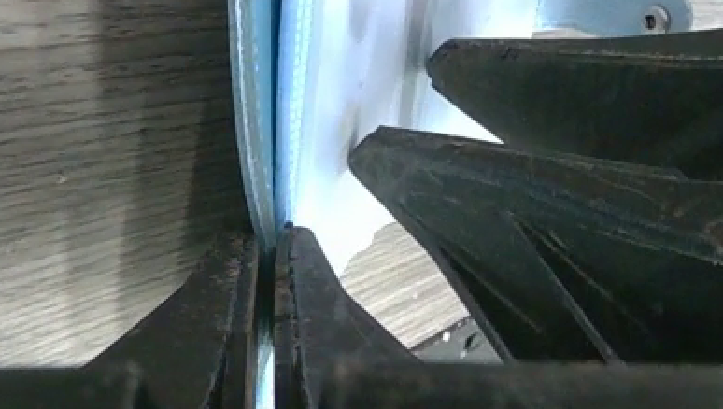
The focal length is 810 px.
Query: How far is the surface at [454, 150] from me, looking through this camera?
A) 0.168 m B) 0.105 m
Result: A
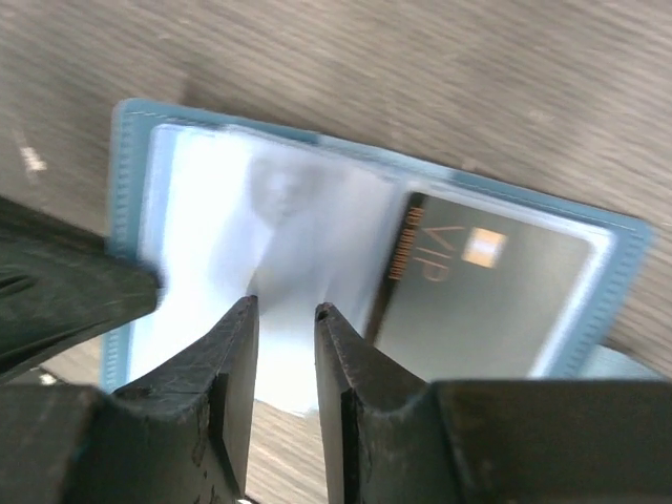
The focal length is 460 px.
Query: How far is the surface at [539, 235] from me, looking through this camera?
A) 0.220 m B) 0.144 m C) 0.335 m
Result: B
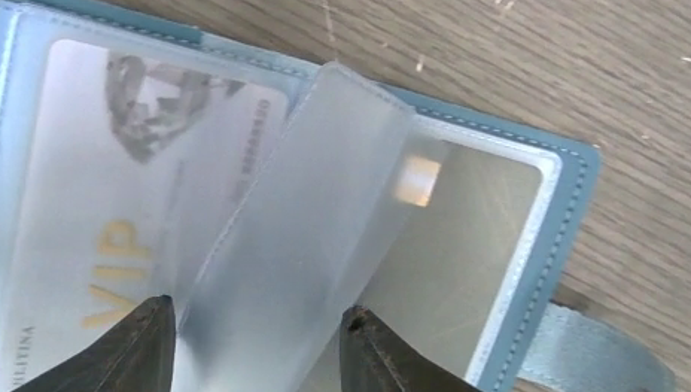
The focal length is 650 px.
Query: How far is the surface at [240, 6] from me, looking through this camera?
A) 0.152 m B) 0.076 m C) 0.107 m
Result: A
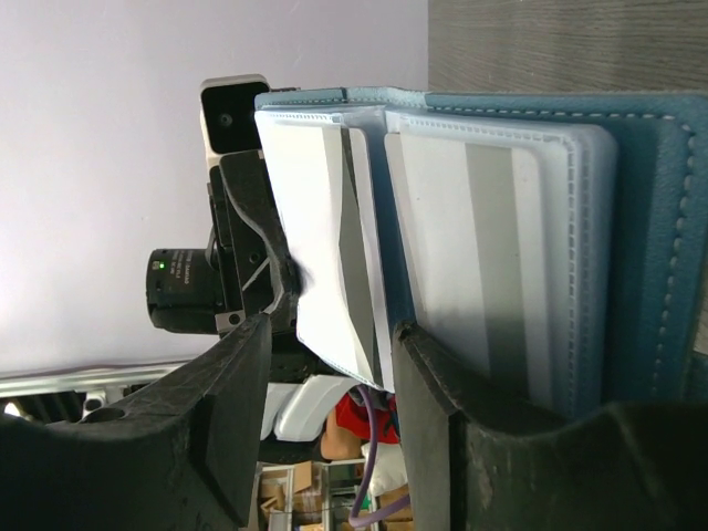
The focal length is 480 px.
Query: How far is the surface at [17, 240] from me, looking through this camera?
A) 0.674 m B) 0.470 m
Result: A
